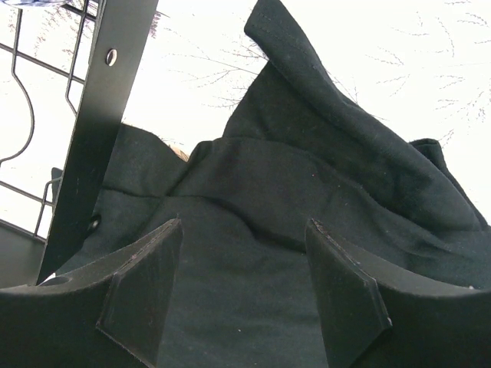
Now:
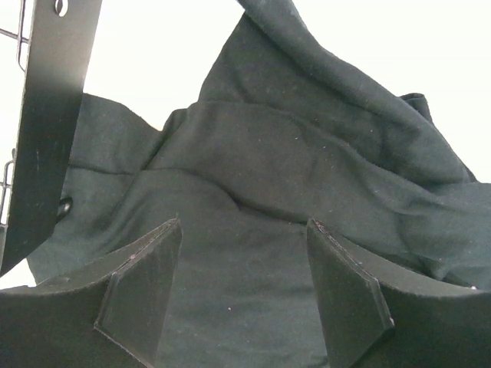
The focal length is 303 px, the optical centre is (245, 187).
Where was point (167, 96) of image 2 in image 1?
[195, 129]
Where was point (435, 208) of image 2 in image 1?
[444, 252]
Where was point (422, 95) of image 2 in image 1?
[436, 141]
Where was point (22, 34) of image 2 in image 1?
[73, 73]
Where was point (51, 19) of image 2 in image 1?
[102, 68]
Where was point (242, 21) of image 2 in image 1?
[267, 67]
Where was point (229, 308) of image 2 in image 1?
[239, 330]
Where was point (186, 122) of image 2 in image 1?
[211, 154]
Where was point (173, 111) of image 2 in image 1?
[199, 142]
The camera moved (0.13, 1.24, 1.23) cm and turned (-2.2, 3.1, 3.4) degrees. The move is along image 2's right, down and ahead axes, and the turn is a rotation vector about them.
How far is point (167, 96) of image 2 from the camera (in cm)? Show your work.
In image 1: (195, 129)
Lens distortion: small
With the camera's turn undone = (195, 129) rotated by (2.2, -3.1, -3.4) degrees = (174, 120)
Disparity in y = 120 - 96 = 24 px
Pixels from centre = 120 - 187 = -67 px
Depth = (focal length · move down - pixels from centre · move ahead) / disparity = (303 · 1.24 - (-67) · 1.23) / 24 = (375.72 - (-82.41)) / 24 = 458.13 / 24 = 19.1 cm
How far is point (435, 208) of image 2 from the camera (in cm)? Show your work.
In image 1: (444, 252)
Lens distortion: small
With the camera's turn undone = (444, 252) rotated by (2.2, -3.1, -3.4) degrees = (423, 227)
Disparity in y = 227 - 208 = 19 px
Pixels from centre = 227 - 187 = 40 px
Depth = (focal length · move down - pixels from centre · move ahead) / disparity = (303 · 1.24 - 40 · 1.23) / 19 = (375.72 - 49.2) / 19 = 326.52 / 19 = 17.2 cm
